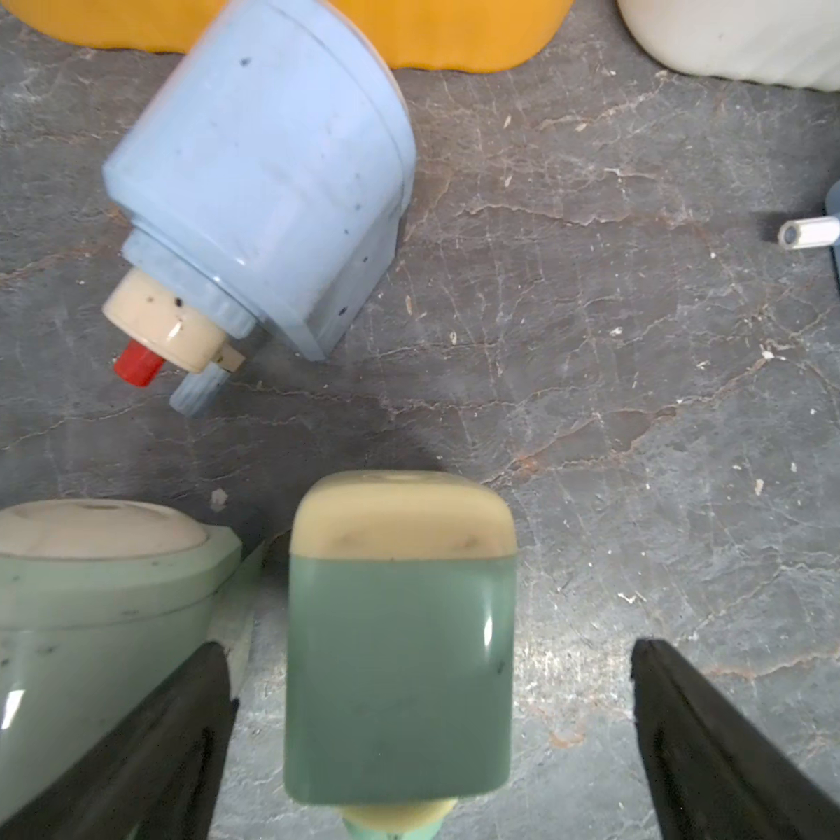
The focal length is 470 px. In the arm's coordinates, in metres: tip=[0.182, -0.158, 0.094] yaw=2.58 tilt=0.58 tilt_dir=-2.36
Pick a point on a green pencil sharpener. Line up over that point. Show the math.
Green pencil sharpener: at (398, 655)
Where the gripper would land: (420, 657)
Gap right in the image ≈ -0.004 m
Gap up in the image ≈ 0.001 m
Image right, in the arm's axes = (cos(yaw), sin(yaw)) = (cos(2.58), sin(2.58)) = (-0.846, 0.533)
Image up, in the arm's axes = (-sin(yaw), cos(yaw)) = (-0.533, -0.846)
Move = gap right × image right + gap up × image up = -0.004 × (-0.846, 0.533) + 0.001 × (-0.533, -0.846) = (0.003, -0.003) m
Target = tip + move = (0.182, -0.158) + (0.003, -0.003) = (0.185, -0.161) m
Distance to move = √(0.003² + (-0.003)²) = 0.004 m
Lined up before moving (within 0.02 m)? 0.004 < 0.02, so yes
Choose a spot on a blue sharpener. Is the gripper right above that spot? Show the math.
Blue sharpener: at (263, 180)
Where the gripper would land: (420, 657)
Gap right in the image ≈ -0.033 m
Gap up in the image ≈ 0.094 m
Image right, in the arm's axes = (cos(yaw), sin(yaw)) = (cos(2.58), sin(2.58)) = (-0.846, 0.533)
Image up, in the arm's axes = (-sin(yaw), cos(yaw)) = (-0.533, -0.846)
Move = gap right × image right + gap up × image up = -0.033 × (-0.846, 0.533) + 0.094 × (-0.533, -0.846) = (-0.022, -0.097) m
Target = tip + move = (0.182, -0.158) + (-0.022, -0.097) = (0.160, -0.255) m
Distance to move = √((-0.022)² + (-0.097)²) = 0.099 m
Lined up (within 0.02 m)? 0.099 ≥ 0.02, so no
